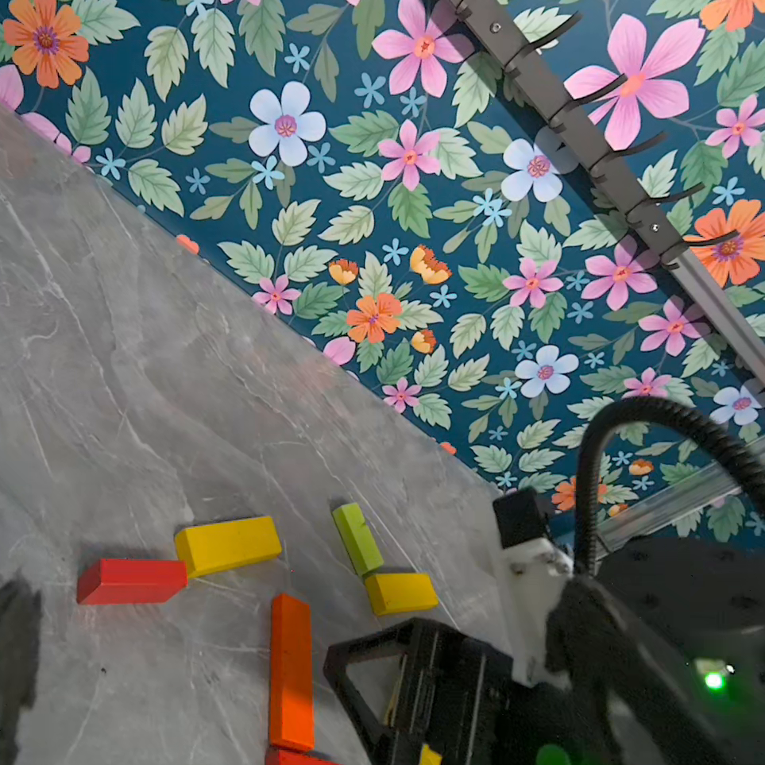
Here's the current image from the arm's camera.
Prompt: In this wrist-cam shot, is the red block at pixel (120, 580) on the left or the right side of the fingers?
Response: Left, that's it.

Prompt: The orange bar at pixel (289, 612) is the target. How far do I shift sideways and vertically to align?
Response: 1.5 cm left and 29.4 cm down to line up with the orange bar at pixel (289, 612).

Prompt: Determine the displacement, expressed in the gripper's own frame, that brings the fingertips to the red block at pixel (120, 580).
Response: Using the gripper's own axes, the move from the fingertips to the red block at pixel (120, 580) is 11.3 cm left, 19.6 cm down and 15.4 cm forward.

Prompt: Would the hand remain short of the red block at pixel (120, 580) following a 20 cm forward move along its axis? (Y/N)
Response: N.

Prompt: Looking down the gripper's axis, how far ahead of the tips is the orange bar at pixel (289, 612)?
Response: Around 20.2 cm to go.

